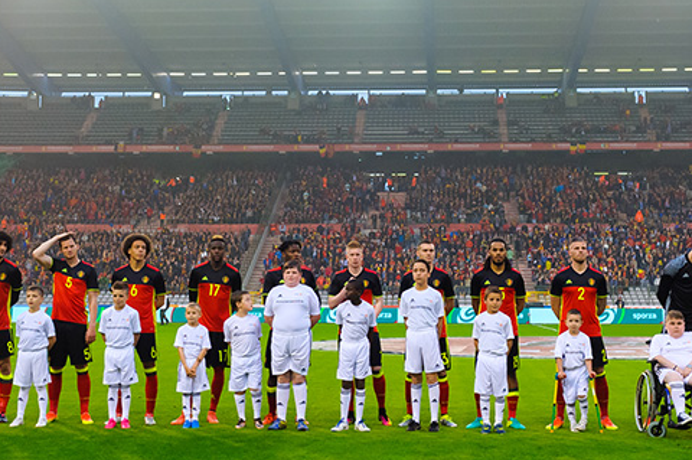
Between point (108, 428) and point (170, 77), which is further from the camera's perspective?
point (170, 77)

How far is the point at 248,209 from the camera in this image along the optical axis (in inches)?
1701

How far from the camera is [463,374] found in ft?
51.2

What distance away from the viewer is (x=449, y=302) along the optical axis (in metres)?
9.69

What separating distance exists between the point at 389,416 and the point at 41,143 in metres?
42.2

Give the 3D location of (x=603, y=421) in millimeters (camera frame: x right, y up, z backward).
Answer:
(3217, -2399, -9018)

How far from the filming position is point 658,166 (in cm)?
4511

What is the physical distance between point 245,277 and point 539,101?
917 inches

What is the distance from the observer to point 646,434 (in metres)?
8.55

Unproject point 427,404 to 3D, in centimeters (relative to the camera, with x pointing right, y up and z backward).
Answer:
(120, -257, -1080)

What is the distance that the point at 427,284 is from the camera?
938cm

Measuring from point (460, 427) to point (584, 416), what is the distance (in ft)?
5.07

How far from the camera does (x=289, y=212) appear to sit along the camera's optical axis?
42.8m

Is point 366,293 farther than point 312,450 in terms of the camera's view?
Yes

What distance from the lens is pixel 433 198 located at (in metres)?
42.8

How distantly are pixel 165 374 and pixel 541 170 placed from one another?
3370 cm

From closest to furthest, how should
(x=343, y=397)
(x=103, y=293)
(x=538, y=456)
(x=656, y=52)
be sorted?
(x=538, y=456), (x=343, y=397), (x=103, y=293), (x=656, y=52)

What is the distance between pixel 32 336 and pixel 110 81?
144 feet

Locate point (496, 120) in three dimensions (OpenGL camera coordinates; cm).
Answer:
(951, 691, -4642)

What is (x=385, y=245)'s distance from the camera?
38102mm

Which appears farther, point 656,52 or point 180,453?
point 656,52

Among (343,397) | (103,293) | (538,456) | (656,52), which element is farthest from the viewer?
(656,52)

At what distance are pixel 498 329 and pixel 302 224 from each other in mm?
33375
